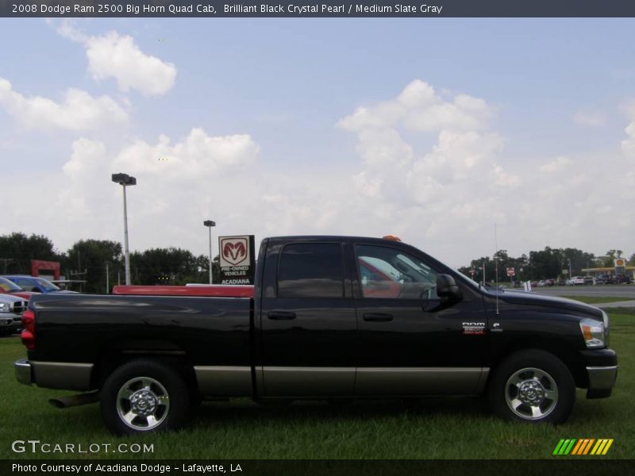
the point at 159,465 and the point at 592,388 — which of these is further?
the point at 592,388

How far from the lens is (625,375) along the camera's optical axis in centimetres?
857

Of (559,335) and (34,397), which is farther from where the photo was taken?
(34,397)

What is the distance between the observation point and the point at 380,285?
19.2ft

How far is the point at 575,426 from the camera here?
5.71 meters

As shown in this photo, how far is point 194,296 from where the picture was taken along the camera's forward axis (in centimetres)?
585

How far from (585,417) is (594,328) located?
38.4 inches

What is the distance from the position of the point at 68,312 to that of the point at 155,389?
1.04 meters

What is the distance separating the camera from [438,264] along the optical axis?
19.4 ft

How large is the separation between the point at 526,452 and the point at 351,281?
2023mm

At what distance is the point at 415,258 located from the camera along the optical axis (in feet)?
19.5

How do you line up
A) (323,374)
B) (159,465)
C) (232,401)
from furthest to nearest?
(232,401), (323,374), (159,465)

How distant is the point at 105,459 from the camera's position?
4.85m

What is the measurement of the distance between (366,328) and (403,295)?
1.65ft

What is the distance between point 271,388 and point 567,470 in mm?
2458

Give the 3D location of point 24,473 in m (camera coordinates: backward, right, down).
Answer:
(-4.61, -2.12, 1.70)

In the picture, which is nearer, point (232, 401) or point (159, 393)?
point (159, 393)

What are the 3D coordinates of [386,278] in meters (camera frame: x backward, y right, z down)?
(-5.87, 0.63, 0.38)

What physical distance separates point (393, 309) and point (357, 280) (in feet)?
1.38

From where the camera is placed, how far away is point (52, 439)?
216 inches

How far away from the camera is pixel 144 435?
17.8 ft

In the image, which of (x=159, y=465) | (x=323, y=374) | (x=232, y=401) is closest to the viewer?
(x=159, y=465)

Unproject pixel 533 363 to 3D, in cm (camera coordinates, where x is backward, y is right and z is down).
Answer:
(-564, 192, 112)
